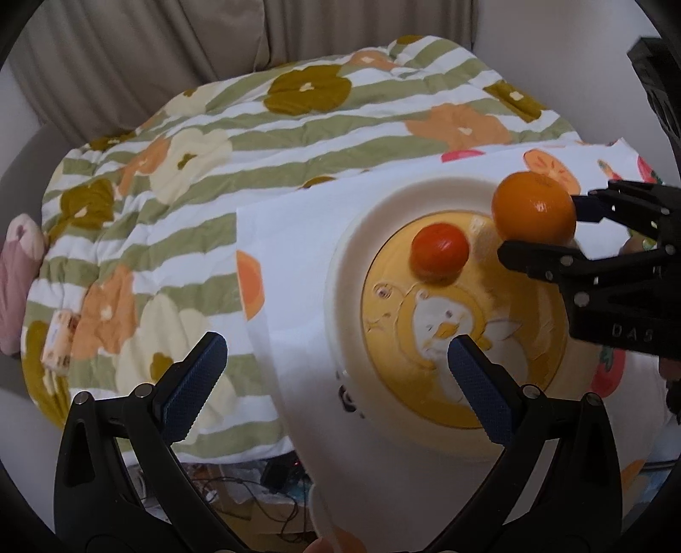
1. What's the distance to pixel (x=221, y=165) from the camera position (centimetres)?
Around 53.8 centimetres
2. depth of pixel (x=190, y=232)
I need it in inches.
Around 18.7 inches
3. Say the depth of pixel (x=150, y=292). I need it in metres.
Around 0.418 metres
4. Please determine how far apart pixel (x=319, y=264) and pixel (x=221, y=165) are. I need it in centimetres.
Around 48.5 centimetres
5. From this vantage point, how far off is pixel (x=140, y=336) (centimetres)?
Around 36.7 centimetres
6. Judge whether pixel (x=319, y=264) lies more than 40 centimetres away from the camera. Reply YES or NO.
NO
